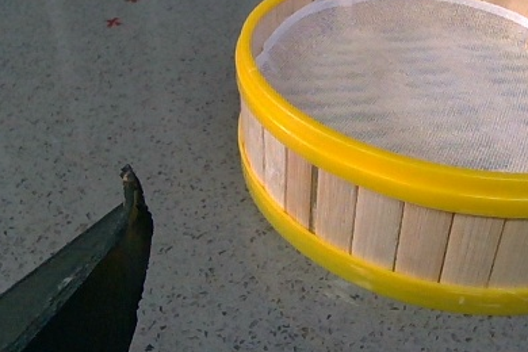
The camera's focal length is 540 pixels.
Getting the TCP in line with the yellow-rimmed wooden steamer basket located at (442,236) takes 33 mm to the right and 67 mm down.
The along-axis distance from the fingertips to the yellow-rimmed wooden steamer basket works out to 63 mm.
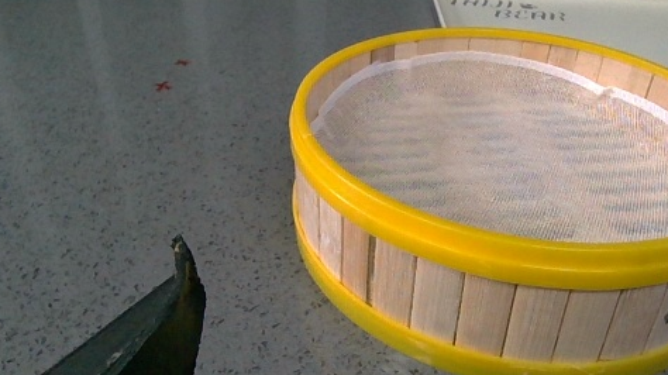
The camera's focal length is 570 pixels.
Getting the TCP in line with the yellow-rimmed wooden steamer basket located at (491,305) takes 28 mm to the right and 66 mm down.
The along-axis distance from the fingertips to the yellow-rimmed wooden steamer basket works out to 65 mm.
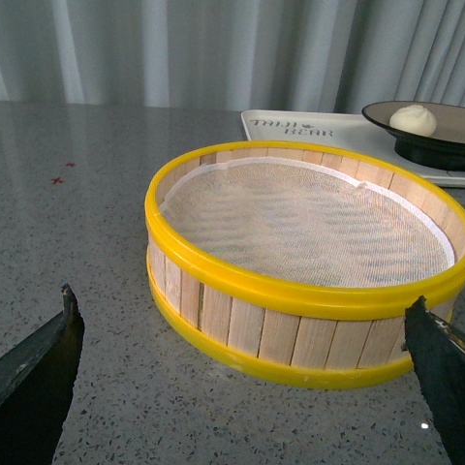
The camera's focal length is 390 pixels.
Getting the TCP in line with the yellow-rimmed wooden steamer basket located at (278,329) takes 27 mm to the right and 66 mm down.
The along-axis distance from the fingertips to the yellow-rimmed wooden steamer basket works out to 66 mm.
